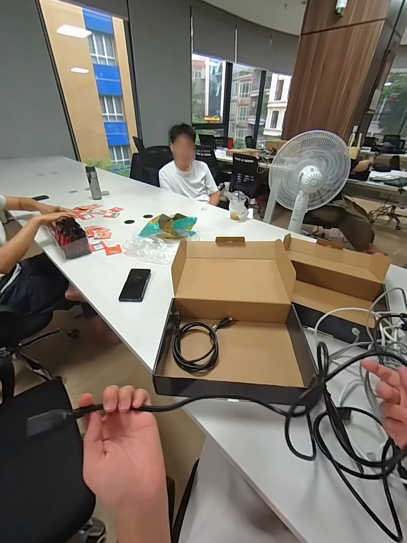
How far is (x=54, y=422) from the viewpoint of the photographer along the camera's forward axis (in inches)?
9.65

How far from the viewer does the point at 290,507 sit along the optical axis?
36.2 centimetres

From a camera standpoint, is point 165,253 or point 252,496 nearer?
point 252,496

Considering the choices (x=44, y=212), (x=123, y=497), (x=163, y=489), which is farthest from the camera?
(x=44, y=212)

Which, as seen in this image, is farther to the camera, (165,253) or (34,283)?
(34,283)

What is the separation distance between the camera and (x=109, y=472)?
0.245 metres

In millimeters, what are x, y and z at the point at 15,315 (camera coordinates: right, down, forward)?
(-839, 197, 1007)

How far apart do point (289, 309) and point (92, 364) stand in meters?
1.200

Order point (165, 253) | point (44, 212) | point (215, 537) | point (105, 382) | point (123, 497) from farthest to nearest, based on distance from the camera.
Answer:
point (105, 382) → point (44, 212) → point (165, 253) → point (215, 537) → point (123, 497)

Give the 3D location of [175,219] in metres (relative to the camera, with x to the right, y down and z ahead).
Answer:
(-0.132, -0.249, 1.079)

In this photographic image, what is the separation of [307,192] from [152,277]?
1010 mm

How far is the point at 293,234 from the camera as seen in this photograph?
106.8 cm

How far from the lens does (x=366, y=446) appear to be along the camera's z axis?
1.349ft

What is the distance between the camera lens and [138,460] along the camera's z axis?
26.2 centimetres

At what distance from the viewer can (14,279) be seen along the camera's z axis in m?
1.067

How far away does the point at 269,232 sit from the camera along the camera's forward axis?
1212 millimetres

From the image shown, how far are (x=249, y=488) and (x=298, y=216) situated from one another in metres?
1.293

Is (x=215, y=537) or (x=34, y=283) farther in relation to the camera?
(x=34, y=283)

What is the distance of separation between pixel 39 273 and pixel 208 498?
1.162 m

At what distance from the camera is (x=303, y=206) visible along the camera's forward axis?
4.422 feet

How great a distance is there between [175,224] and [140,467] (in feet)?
3.144

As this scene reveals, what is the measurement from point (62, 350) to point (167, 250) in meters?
1.088

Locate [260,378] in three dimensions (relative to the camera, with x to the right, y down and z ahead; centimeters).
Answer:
(13.4, 24.9, 52.6)
